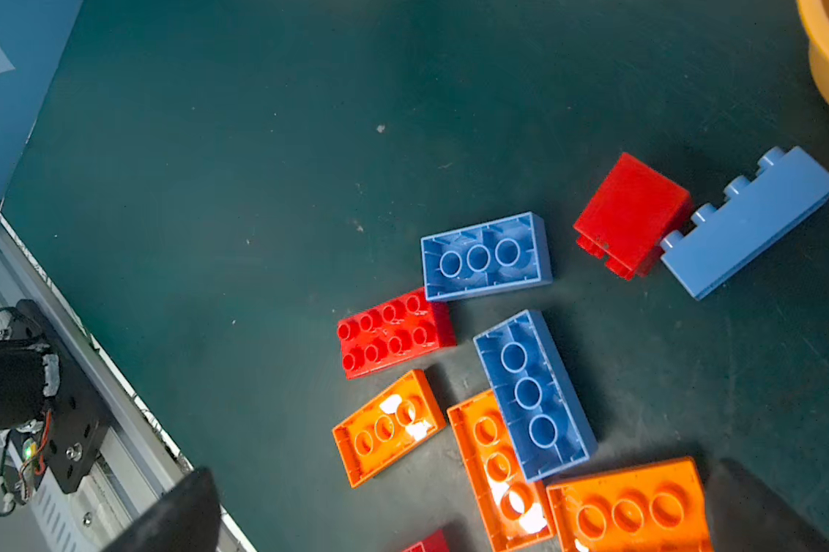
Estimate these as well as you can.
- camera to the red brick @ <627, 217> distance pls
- Approximately 21.6 cm.
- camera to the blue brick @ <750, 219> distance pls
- Approximately 19.2 cm.
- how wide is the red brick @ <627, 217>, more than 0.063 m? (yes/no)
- No.
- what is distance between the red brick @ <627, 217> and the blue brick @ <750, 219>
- About 4.6 cm apart.
